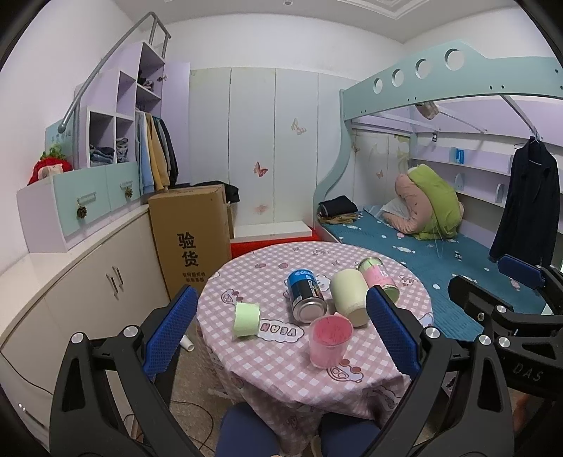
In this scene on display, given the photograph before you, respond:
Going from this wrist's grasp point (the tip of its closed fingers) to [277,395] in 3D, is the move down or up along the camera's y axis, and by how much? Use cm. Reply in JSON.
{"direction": "down", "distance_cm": 21.3}

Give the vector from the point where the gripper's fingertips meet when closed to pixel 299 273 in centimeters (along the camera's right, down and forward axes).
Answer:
(3.9, 6.7, 32.1)

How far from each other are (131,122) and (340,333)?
1497 millimetres

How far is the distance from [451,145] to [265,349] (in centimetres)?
218.9

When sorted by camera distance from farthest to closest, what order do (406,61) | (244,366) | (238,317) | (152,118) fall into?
(152,118) → (406,61) → (238,317) → (244,366)

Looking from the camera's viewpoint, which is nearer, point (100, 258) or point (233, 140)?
point (100, 258)

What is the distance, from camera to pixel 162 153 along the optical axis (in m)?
1.262

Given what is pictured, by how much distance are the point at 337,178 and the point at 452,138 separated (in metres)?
1.247

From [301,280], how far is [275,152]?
1577 mm

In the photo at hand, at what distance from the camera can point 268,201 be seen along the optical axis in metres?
1.933

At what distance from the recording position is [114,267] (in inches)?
27.73

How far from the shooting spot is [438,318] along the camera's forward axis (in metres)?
0.654

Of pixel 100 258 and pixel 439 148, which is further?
pixel 439 148

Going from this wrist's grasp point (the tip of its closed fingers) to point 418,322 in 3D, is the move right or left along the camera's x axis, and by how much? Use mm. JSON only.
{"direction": "right", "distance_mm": 59}

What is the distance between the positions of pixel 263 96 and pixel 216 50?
26.41 inches

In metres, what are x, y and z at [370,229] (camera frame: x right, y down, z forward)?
(0.725, 0.025, 1.670)

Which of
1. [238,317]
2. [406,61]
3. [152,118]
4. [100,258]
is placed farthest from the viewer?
[152,118]

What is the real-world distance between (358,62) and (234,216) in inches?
79.26

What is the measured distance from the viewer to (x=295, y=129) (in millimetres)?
1773

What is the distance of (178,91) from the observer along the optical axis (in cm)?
139.8

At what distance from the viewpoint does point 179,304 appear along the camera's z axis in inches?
3.50

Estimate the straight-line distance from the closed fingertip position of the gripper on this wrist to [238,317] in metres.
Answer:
0.246

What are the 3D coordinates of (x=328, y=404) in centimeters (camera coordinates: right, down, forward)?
(6.8, 26.1, 22.9)

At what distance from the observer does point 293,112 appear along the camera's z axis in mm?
1721

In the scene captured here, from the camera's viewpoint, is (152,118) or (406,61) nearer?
(406,61)

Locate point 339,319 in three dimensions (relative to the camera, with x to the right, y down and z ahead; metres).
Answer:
(0.088, 0.143, 0.303)

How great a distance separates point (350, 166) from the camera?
195.9 centimetres
